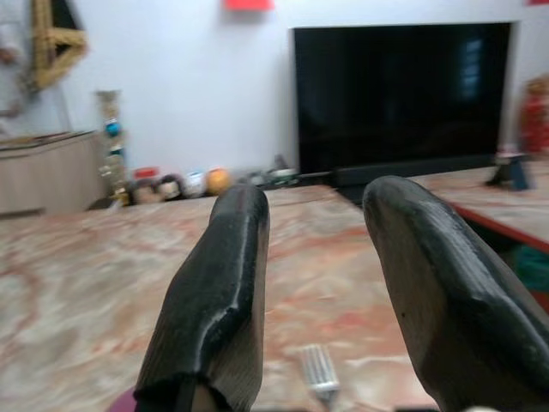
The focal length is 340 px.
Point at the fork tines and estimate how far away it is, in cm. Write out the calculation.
Location: (319, 369)
Edges: (306, 382), (335, 372)
Size in pixels = √((335 − 306)² + (382 − 372)²) = 31 px
Physical size ≈ 3.1 cm
Depth = focal length × physical size ÷ size in pixels = 340 × 3.1 ÷ 31 = 34.0 cm
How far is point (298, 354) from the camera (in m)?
0.359
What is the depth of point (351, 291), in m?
0.469
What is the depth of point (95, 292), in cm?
51.4
